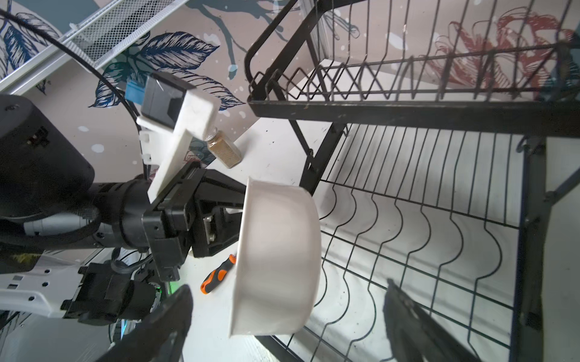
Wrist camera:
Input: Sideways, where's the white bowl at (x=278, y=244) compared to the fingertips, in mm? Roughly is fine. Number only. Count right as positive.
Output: -4
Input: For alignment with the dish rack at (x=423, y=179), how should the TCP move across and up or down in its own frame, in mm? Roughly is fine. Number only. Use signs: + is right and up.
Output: (219, -59)
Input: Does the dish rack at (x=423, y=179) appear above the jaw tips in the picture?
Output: yes
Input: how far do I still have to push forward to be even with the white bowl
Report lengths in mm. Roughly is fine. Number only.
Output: 29
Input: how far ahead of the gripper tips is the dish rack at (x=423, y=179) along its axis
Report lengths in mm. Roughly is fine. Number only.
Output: 225
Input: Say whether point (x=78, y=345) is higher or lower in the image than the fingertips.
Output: lower
